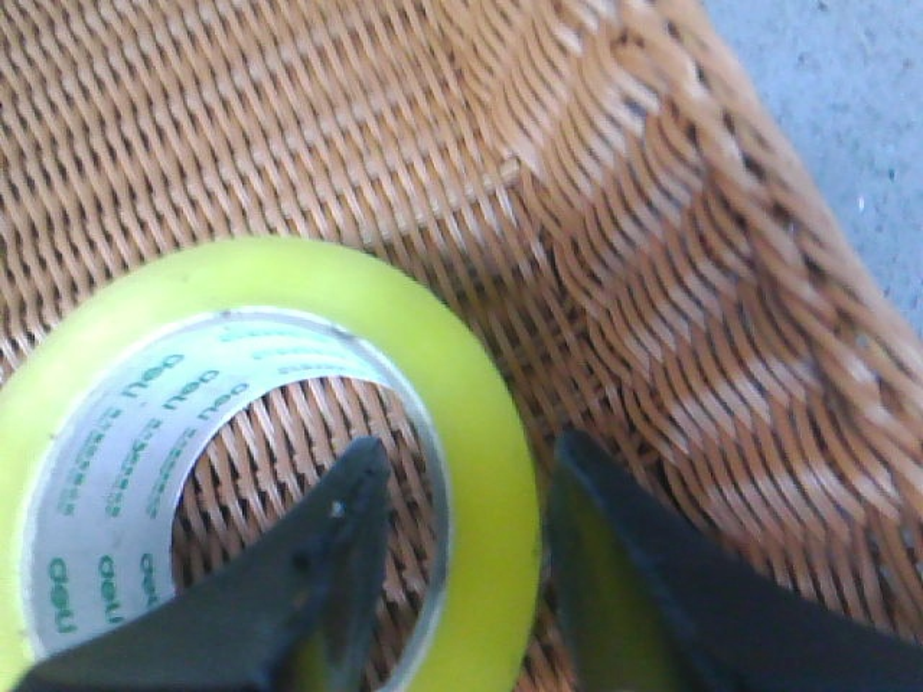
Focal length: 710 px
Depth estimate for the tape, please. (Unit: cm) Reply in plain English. Approximately 14.5 cm.
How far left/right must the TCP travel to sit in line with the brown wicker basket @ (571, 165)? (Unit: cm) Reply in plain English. 2.8 cm to the right.
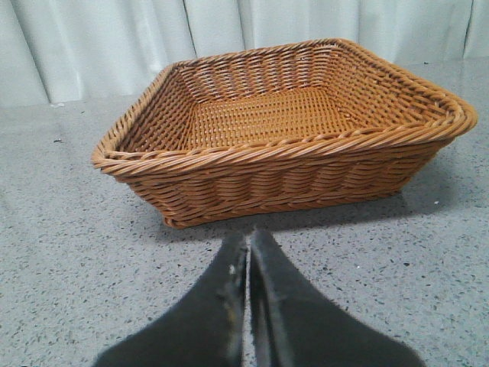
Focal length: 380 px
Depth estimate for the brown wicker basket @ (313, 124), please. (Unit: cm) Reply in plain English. Approximately 38.8 cm.
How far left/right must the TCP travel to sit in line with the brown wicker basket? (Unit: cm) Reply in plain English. 7.5 cm to the right.
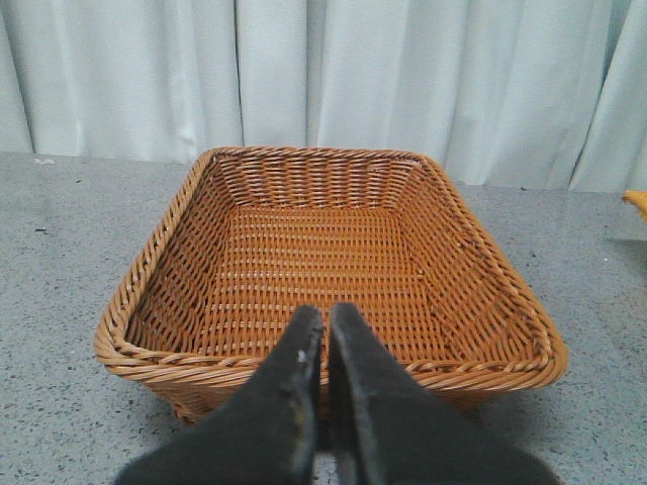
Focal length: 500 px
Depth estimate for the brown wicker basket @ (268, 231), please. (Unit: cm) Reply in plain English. Approximately 47.2 cm.
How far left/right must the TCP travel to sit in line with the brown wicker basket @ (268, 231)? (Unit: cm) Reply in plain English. 4.8 cm to the left.
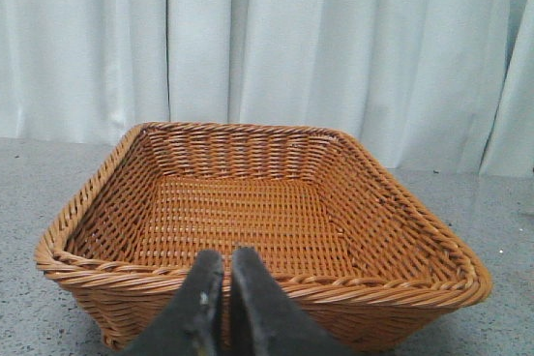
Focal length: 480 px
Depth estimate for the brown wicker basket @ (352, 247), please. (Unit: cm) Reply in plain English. Approximately 38.2 cm.
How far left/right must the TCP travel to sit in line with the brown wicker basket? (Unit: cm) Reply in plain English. 10.5 cm to the right.
